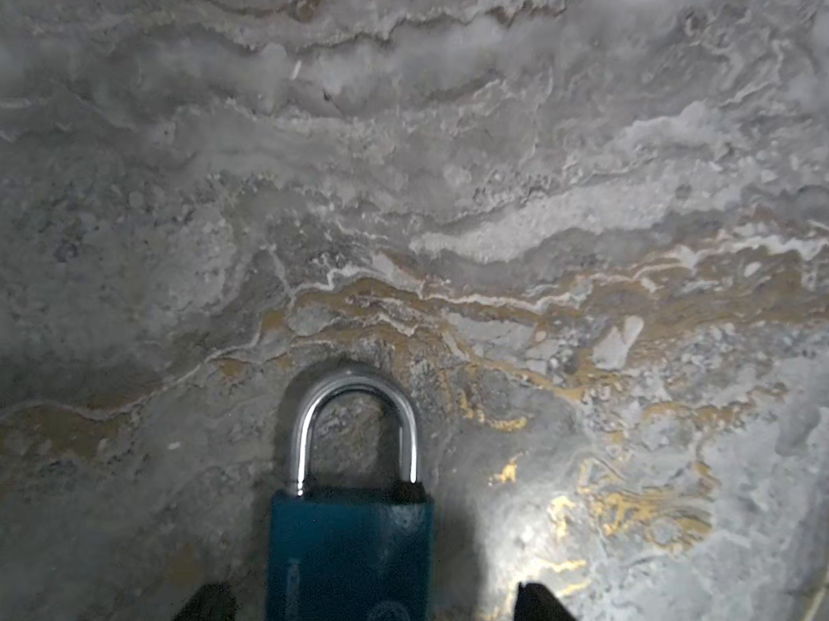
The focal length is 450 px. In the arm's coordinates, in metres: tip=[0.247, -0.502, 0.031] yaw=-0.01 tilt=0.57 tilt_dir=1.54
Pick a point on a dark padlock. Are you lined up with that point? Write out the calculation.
Dark padlock: at (350, 560)
Where the gripper would land: (373, 612)
Gap right in the picture: about -0.005 m
Gap up in the picture: about 0.010 m
Picture right, in the arm's axes = (cos(yaw), sin(yaw)) = (cos(-0.01), sin(-0.01)) = (1.000, -0.010)
Picture up, in the arm's axes = (-sin(yaw), cos(yaw)) = (0.010, 1.000)
Move = gap right * picture right + gap up * picture up = -0.005 * (1.000, -0.010) + 0.010 * (0.010, 1.000) = (-0.005, 0.010) m
Target = tip + move = (0.247, -0.502) + (-0.005, 0.010) = (0.242, -0.492) m
Distance to move = sqrt((-0.005)^2 + 0.010^2) = 0.011 m
Lined up (within 0.02 m)? 0.011 < 0.02, so yes
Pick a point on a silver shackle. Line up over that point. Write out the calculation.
Silver shackle: at (354, 378)
Where the gripper would land: (373, 612)
Gap right in the picture: about -0.004 m
Gap up in the picture: about 0.048 m
Picture right, in the arm's axes = (cos(yaw), sin(yaw)) = (cos(-0.01), sin(-0.01)) = (1.000, -0.010)
Picture up, in the arm's axes = (-sin(yaw), cos(yaw)) = (0.010, 1.000)
Move = gap right * picture right + gap up * picture up = -0.004 * (1.000, -0.010) + 0.048 * (0.010, 1.000) = (-0.004, 0.048) m
Target = tip + move = (0.247, -0.502) + (-0.004, 0.048) = (0.243, -0.454) m
Distance to move = sqrt((-0.004)^2 + 0.048^2) = 0.048 m
Lined up before the move (within 0.02 m)? 0.048 >= 0.02, so no
